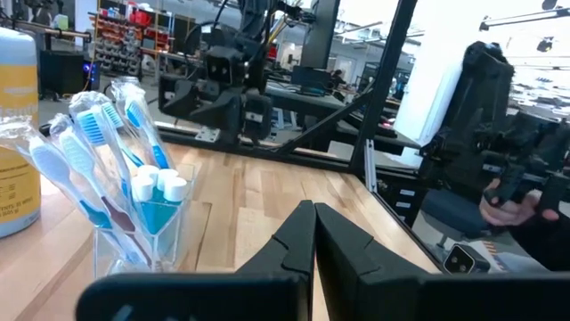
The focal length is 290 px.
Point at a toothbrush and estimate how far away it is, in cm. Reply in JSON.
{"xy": [134, 111], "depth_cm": 29.8}
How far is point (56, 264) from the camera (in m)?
0.30
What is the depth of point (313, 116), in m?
1.05
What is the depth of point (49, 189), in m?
0.41
